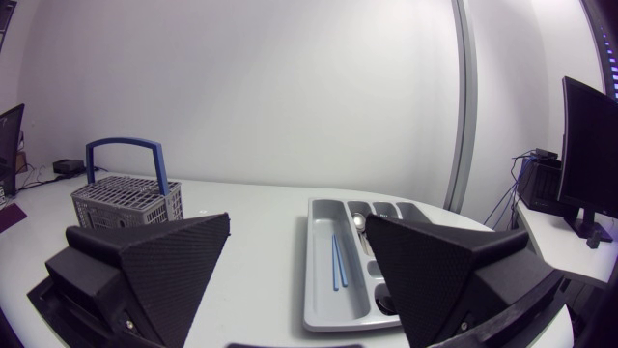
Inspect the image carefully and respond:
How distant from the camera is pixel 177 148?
0.78 m

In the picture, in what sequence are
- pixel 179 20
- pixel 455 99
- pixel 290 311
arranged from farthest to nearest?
pixel 455 99, pixel 179 20, pixel 290 311

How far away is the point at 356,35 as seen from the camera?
709mm

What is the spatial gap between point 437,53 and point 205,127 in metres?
1.01

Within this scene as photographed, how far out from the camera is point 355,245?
0.35 meters

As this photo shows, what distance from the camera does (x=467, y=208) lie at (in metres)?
0.85

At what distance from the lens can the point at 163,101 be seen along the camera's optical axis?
0.74m

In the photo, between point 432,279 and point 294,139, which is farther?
point 294,139

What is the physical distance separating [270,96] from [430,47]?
2.301 feet

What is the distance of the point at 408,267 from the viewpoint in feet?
0.21

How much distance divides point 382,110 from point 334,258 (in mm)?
602

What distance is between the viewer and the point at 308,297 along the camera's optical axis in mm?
242

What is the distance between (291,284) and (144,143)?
333 millimetres

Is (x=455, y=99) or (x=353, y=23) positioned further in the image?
(x=455, y=99)

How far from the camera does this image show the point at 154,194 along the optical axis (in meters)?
0.31

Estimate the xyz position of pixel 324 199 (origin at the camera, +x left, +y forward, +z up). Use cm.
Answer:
(-6.1, 53.3, -9.0)

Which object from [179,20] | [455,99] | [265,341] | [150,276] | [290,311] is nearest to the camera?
[150,276]

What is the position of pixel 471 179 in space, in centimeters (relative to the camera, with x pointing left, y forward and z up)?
(-83.0, 82.4, -7.9)

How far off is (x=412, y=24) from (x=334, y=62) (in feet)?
1.34

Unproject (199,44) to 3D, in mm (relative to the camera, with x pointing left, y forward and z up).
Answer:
(388, 694, 454)

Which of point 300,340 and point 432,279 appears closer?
point 432,279

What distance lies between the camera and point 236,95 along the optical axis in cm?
74.8

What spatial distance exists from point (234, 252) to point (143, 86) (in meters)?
0.81
